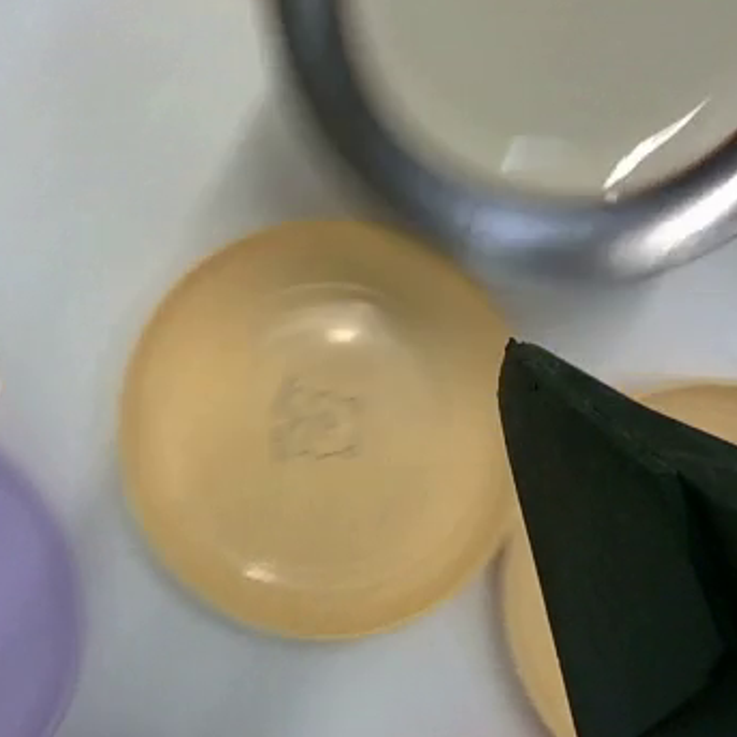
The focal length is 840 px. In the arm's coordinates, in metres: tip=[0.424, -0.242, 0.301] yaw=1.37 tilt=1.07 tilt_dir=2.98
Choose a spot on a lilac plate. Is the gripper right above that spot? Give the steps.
Lilac plate: pixel (7, 665)
Where the gripper would land: (309, 401)
Gap right in the picture ≈ -0.149 m
Gap up in the picture ≈ -0.127 m
Picture right, in the arm's axes = (cos(yaw), sin(yaw)) = (cos(1.37), sin(1.37)) = (0.199, 0.980)
Picture up, in the arm's axes = (-sin(yaw), cos(yaw)) = (-0.980, 0.199)
Move = gap right × picture right + gap up × picture up = -0.149 × (0.199, 0.980) + (-0.127) × (-0.980, 0.199) = (0.095, -0.171) m
Goal = tip + move = (0.424, -0.242) + (0.095, -0.171) = (0.519, -0.413) m
Distance to move = √(0.095² + (-0.171)²) = 0.196 m
Lined up (within 0.02 m)? 0.196 ≥ 0.02, so no
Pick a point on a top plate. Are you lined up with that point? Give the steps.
Top plate: pixel (316, 480)
Where the gripper would land: (309, 401)
Gap right in the picture ≈ 0.004 m
Gap up in the picture ≈ -0.039 m
Picture right, in the arm's axes = (cos(yaw), sin(yaw)) = (cos(1.37), sin(1.37)) = (0.199, 0.980)
Picture up, in the arm's axes = (-sin(yaw), cos(yaw)) = (-0.980, 0.199)
Move = gap right × picture right + gap up × picture up = 0.004 × (0.199, 0.980) + (-0.039) × (-0.980, 0.199) = (0.039, -0.004) m
Goal = tip + move = (0.424, -0.242) + (0.039, -0.004) = (0.463, -0.246) m
Distance to move = √(0.039² + (-0.004)²) = 0.039 m
Lined up (within 0.02 m)? 0.039 ≥ 0.02, so no
